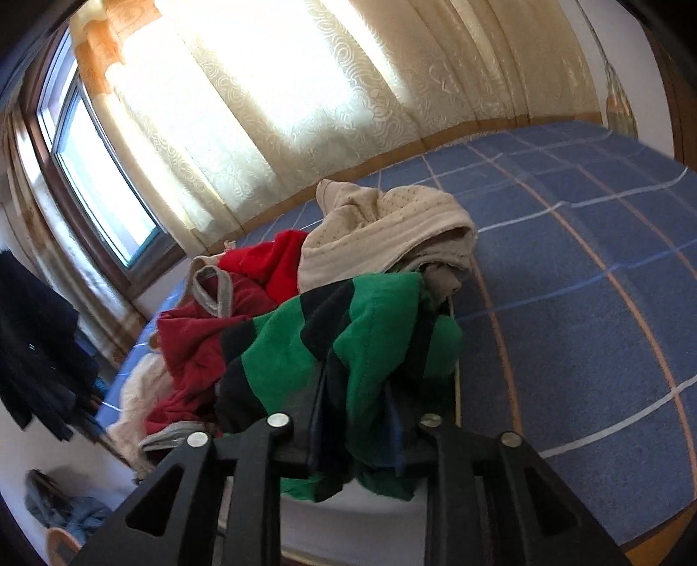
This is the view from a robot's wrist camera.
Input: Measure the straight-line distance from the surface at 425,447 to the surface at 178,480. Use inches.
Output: 2.8
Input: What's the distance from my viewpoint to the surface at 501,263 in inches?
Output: 6.9
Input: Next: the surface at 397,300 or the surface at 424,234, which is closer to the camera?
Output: surface at 397,300
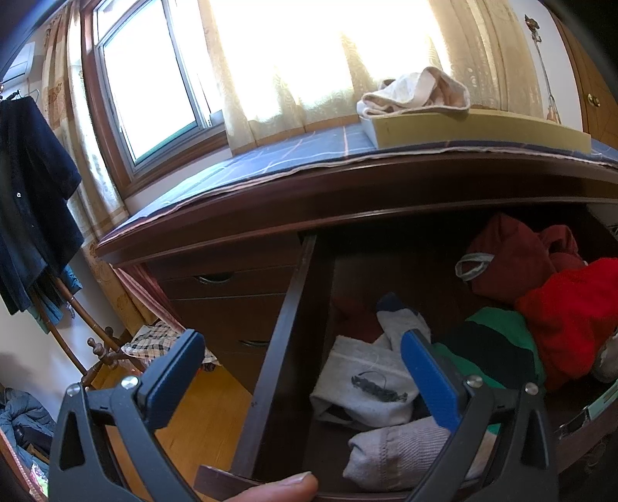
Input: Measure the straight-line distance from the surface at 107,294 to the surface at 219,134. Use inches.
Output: 41.8
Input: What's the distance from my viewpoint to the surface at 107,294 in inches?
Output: 39.4
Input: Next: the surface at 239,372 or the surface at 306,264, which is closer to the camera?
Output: surface at 306,264
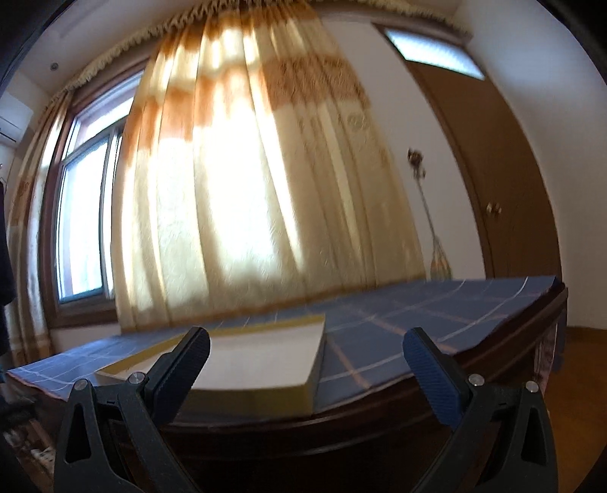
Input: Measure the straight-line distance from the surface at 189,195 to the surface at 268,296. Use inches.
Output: 17.6
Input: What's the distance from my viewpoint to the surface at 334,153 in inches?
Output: 29.0
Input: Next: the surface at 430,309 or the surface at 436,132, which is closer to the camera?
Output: surface at 430,309
